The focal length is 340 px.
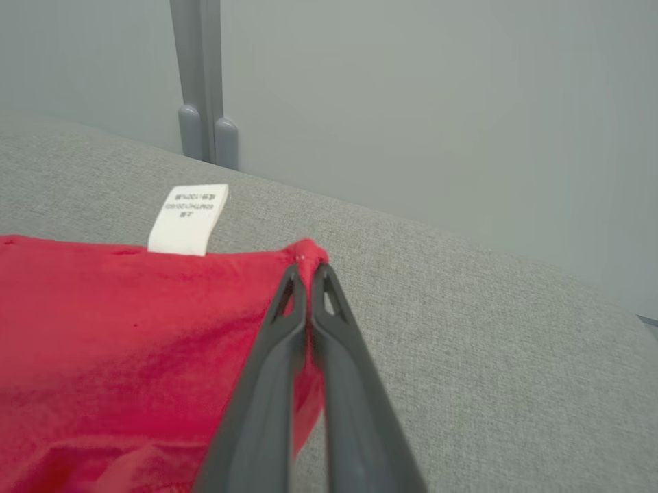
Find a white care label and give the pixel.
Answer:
[189,218]

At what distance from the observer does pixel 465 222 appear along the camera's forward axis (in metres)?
0.610

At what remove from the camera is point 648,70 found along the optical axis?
403mm

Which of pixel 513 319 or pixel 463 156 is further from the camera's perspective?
pixel 463 156

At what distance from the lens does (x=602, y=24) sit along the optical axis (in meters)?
0.381

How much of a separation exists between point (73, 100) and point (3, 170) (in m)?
0.487

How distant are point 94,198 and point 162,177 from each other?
0.182 feet

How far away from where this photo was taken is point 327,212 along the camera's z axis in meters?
0.286

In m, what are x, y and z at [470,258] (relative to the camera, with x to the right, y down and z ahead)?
(0.114, 0.010, 0.285)

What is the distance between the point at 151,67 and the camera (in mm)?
515

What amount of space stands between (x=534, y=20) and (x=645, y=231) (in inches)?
15.30

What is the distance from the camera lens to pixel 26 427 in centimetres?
12.5

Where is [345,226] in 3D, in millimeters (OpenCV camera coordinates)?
(13, -16, 276)

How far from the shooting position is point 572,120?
460 millimetres

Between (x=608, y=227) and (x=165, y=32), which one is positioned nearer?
(x=165, y=32)

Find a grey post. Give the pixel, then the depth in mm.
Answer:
[203,83], 522 mm

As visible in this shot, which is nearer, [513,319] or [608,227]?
[513,319]

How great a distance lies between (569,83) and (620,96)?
6.3cm

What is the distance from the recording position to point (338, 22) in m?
0.423

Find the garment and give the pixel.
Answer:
(62, 343)
